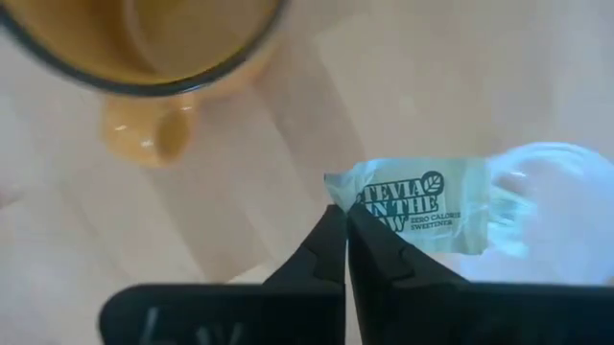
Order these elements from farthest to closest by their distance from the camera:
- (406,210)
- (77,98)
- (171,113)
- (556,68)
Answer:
(556,68), (77,98), (171,113), (406,210)

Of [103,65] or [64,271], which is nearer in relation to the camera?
[103,65]

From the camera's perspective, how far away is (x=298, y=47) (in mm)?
202

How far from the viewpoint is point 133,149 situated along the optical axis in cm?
13.8

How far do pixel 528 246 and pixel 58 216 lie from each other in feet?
1.103

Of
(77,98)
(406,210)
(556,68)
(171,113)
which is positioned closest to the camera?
(406,210)

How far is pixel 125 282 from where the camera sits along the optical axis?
211 mm

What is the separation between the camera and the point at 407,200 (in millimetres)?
110

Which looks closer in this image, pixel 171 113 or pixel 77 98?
pixel 171 113

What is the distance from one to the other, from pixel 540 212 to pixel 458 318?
9.96 inches

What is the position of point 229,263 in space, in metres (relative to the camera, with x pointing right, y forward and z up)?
(-0.054, 0.216, -0.063)

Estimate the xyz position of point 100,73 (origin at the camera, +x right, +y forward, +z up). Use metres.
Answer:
(-0.074, 0.109, 0.036)

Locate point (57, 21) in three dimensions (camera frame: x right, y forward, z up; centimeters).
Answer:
(-9.9, 12.1, 6.0)

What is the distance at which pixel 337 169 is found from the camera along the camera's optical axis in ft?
0.706

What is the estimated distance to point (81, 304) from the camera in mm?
210

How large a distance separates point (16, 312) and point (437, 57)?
0.333 meters

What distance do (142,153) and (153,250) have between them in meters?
0.097

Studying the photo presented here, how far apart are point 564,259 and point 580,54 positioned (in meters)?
0.155

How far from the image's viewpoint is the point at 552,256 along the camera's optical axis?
0.239 meters

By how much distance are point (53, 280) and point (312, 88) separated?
21.6cm

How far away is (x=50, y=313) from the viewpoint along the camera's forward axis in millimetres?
208

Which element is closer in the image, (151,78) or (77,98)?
(151,78)

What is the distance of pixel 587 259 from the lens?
24.3 cm
